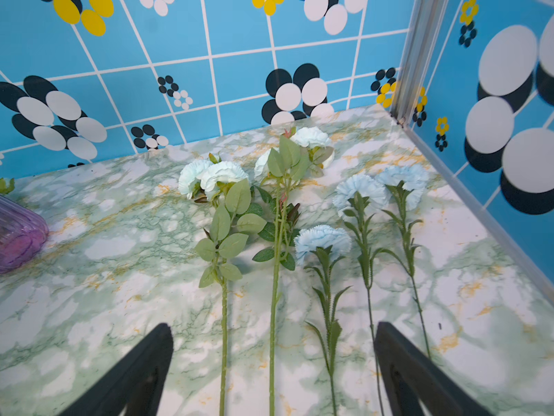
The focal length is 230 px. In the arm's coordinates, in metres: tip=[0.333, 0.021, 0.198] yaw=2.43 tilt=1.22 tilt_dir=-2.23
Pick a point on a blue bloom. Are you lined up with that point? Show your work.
Blue bloom: at (322, 236)
Going straight down, the gripper lands at: (291, 396)
Error right in the image: about 0.048 m
Error up in the image: about 0.137 m
Image right, in the arm's axes = (cos(yaw), sin(yaw)) = (cos(2.43), sin(2.43)) = (-0.757, 0.653)
Image up, in the arm's axes = (-sin(yaw), cos(yaw)) = (-0.653, -0.757)
Move = error right * image right + error up * image up = 0.048 * (-0.757, 0.653) + 0.137 * (-0.653, -0.757) = (-0.126, -0.072) m
Target = tip + move = (0.333, 0.021) + (-0.126, -0.072) = (0.207, -0.051) m
Distance to move = sqrt((-0.126)^2 + (-0.072)^2) = 0.145 m
Lined up (within 0.02 m)? 0.145 >= 0.02, so no
